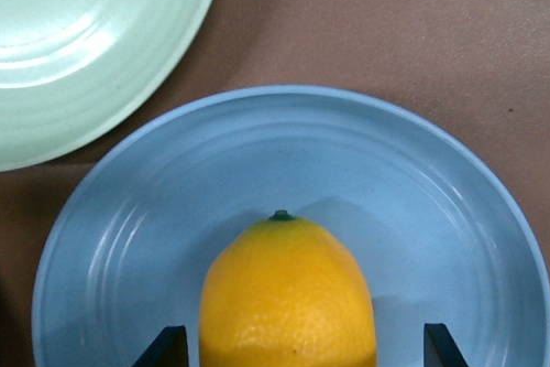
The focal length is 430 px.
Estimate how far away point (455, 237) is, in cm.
16.4
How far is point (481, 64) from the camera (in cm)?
16.7
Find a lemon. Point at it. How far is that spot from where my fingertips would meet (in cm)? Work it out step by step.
Where the fingertips would meet: at (305, 334), depth ~ 16.4 cm
Lemon: at (286, 332), depth ~ 12.1 cm
Forward = object depth - fingertip depth = 12.1 - 16.4 = -4.3 cm
Right of the fingertips ~ -0.3 cm
Down from the fingertips ~ -1.6 cm
Straight-line distance = sqrt(forward**2 + right**2 + down**2) = sqrt((-4.3)**2 + (-0.3)**2 + (-1.6)**2) = 4.6 cm
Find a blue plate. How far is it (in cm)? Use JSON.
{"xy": [452, 222], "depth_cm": 16.2}
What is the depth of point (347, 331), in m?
0.127
